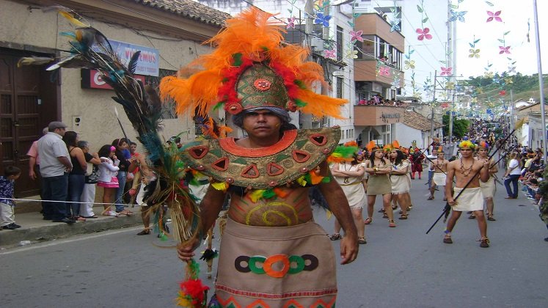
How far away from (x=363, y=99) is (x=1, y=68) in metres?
31.7

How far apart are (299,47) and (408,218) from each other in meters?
9.48

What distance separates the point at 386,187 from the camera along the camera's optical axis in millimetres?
12266

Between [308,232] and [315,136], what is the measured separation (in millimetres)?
665

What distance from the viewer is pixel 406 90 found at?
60.1 metres

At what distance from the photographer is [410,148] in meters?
24.7

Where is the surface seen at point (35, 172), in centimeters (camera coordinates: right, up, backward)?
(-466, -37, -1212)

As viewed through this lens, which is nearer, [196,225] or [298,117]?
[196,225]

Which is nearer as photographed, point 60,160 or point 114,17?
point 60,160

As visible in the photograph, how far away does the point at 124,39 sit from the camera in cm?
1498

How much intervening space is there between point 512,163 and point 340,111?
1631cm

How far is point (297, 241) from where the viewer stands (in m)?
3.91

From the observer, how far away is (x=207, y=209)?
4.08m

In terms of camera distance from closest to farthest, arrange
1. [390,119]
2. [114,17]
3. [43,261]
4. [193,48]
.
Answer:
[43,261] < [114,17] < [193,48] < [390,119]

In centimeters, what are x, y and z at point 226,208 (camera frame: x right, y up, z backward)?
(-54, -62, -703)

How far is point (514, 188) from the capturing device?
19.2m

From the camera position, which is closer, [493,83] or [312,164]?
[312,164]

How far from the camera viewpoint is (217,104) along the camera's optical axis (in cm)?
433

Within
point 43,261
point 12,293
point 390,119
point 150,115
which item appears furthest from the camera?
point 390,119

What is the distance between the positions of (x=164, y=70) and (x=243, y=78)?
41.9ft

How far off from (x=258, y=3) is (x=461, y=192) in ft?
74.2

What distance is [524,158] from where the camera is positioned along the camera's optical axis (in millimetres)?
24406

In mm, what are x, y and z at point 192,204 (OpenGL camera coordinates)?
(-502, -315, -3832)
